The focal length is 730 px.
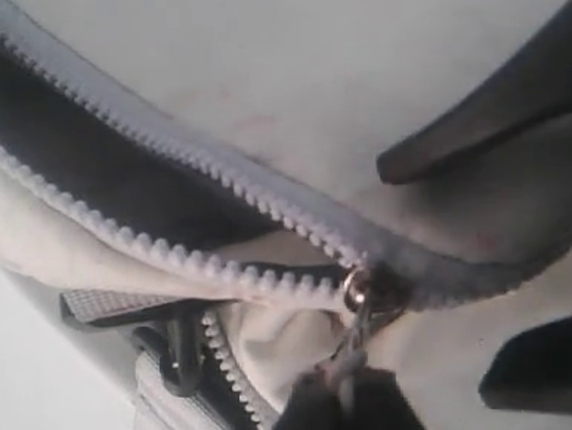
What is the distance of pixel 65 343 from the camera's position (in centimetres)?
32.6

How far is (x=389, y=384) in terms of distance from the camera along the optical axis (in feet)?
0.355

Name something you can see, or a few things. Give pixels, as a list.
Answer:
- black buckle (178, 352)

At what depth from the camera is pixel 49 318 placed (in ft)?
1.081

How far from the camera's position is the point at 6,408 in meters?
0.330

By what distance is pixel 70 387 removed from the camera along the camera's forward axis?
323 millimetres

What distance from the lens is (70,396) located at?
32.2cm

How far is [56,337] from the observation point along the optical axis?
328 millimetres
